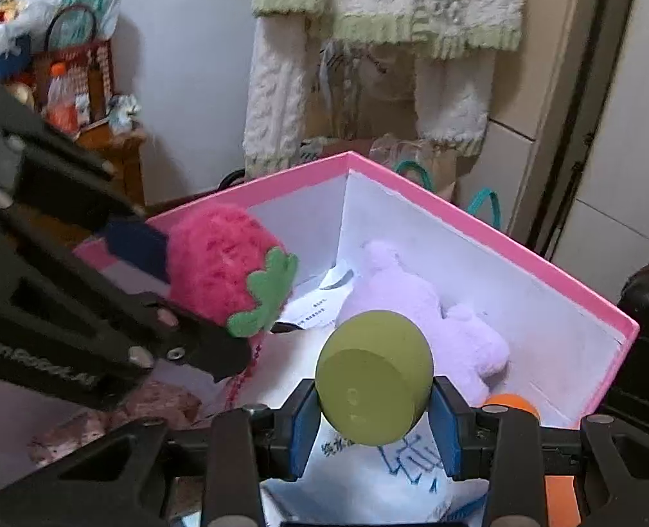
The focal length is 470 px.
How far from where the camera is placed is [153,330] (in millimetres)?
129

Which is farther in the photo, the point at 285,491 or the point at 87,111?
the point at 87,111

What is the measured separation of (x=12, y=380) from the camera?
3.59 inches

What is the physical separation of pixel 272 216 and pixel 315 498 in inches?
6.64

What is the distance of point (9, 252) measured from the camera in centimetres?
9.9

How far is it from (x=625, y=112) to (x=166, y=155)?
124.5 centimetres

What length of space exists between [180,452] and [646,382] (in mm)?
798

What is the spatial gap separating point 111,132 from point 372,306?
0.91 meters

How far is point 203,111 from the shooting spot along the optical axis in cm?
140.0

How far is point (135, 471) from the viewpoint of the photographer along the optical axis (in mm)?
72

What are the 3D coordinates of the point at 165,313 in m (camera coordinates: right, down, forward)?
(-0.050, 0.015, 0.143)

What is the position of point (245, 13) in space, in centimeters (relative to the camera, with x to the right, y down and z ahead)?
(-25.0, -74.7, 128.5)

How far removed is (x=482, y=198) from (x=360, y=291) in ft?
2.09

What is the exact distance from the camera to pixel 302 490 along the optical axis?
0.559 ft

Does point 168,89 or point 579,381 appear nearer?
point 579,381

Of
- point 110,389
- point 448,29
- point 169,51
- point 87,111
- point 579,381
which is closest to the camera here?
point 110,389

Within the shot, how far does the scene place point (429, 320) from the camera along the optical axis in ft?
0.88

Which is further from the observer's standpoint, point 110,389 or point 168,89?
point 168,89

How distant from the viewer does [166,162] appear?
1.42m

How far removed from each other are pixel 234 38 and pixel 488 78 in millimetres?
757

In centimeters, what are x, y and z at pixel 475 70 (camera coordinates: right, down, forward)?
(33.7, -44.8, 100.1)

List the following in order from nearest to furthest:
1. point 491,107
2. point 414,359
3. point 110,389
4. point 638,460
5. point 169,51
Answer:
point 638,460
point 110,389
point 414,359
point 491,107
point 169,51

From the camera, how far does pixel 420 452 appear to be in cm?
20.7
